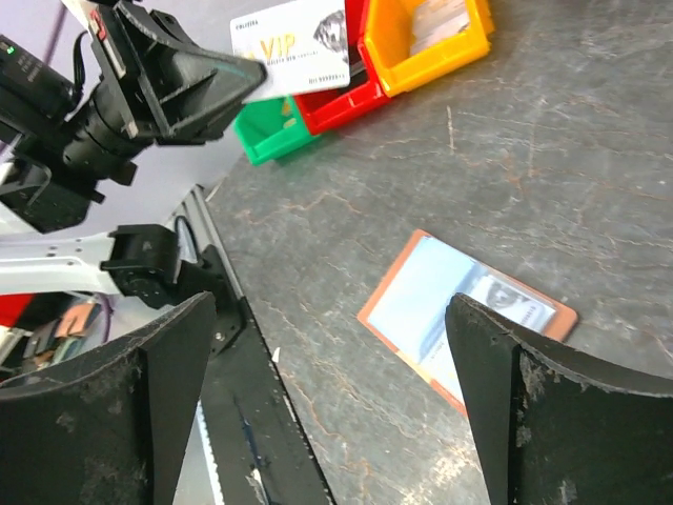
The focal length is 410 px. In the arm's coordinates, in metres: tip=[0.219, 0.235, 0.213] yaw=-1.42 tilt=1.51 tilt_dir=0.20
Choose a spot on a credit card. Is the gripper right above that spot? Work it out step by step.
Credit card: at (298, 37)
Spot straight below the gripper: (510, 410)
Error right in the picture ~ -0.016 m
Error up in the picture ~ 0.188 m
Picture right, in the arm's axes = (cos(yaw), sin(yaw)) = (cos(-1.42), sin(-1.42)) = (0.150, -0.989)
Picture up, in the arm's axes = (-sin(yaw), cos(yaw)) = (0.989, 0.150)
Move = error right * picture right + error up * picture up = -0.016 * (0.150, -0.989) + 0.188 * (0.989, 0.150) = (0.184, 0.044) m
Target = tip + move = (0.219, 0.235) + (0.184, 0.044) = (0.403, 0.279) m
Length of the move = sqrt(0.184**2 + 0.044**2) = 0.189 m
Lined up (within 0.02 m)? 0.189 >= 0.02, so no
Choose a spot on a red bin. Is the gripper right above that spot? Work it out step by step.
Red bin: at (328, 109)
Spot straight below the gripper: (510, 410)
Error right in the picture ~ -0.118 m
Error up in the picture ~ 0.376 m
Picture right, in the arm's axes = (cos(yaw), sin(yaw)) = (cos(-1.42), sin(-1.42)) = (0.150, -0.989)
Picture up, in the arm's axes = (-sin(yaw), cos(yaw)) = (0.989, 0.150)
Move = error right * picture right + error up * picture up = -0.118 * (0.150, -0.989) + 0.376 * (0.989, 0.150) = (0.354, 0.173) m
Target = tip + move = (0.219, 0.235) + (0.354, 0.173) = (0.573, 0.408) m
Length of the move = sqrt(0.354**2 + 0.173**2) = 0.394 m
Lined up (within 0.02 m)? 0.394 >= 0.02, so no
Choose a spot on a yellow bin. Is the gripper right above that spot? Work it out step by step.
Yellow bin: at (389, 37)
Spot straight below the gripper: (510, 410)
Error right in the picture ~ -0.017 m
Error up in the picture ~ 0.419 m
Picture right, in the arm's axes = (cos(yaw), sin(yaw)) = (cos(-1.42), sin(-1.42)) = (0.150, -0.989)
Picture up, in the arm's axes = (-sin(yaw), cos(yaw)) = (0.989, 0.150)
Move = error right * picture right + error up * picture up = -0.017 * (0.150, -0.989) + 0.419 * (0.989, 0.150) = (0.412, 0.080) m
Target = tip + move = (0.219, 0.235) + (0.412, 0.080) = (0.631, 0.315) m
Length of the move = sqrt(0.412**2 + 0.080**2) = 0.420 m
Lined up (within 0.02 m)? 0.420 >= 0.02, so no
